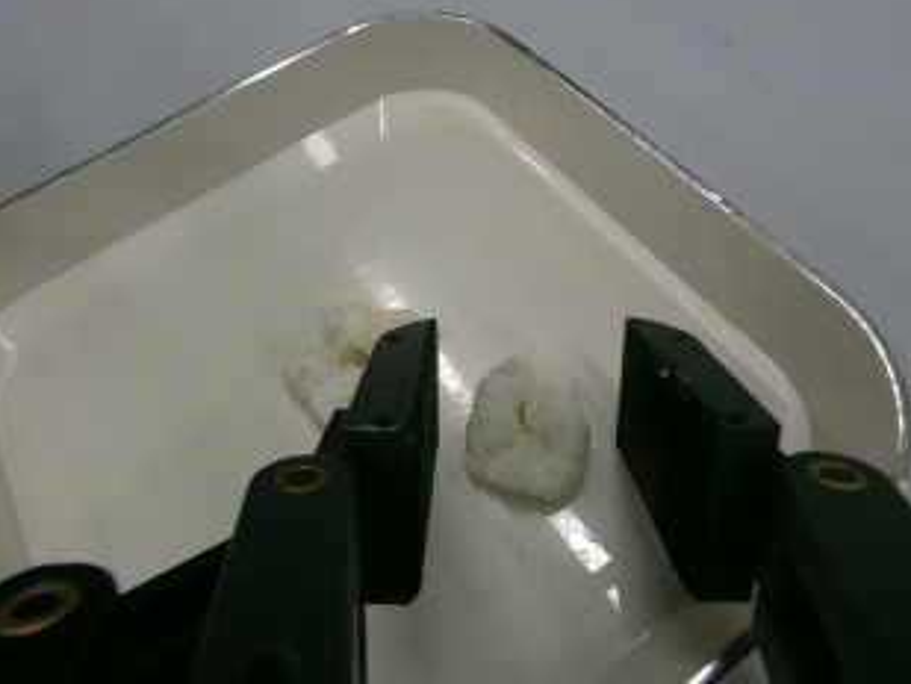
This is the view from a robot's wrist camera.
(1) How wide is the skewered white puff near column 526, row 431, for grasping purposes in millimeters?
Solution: 20mm
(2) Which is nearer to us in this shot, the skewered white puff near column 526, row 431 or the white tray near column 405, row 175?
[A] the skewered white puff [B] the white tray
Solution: [A] the skewered white puff
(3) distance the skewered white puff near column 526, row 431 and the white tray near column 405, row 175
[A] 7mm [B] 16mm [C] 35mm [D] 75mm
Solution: [D] 75mm
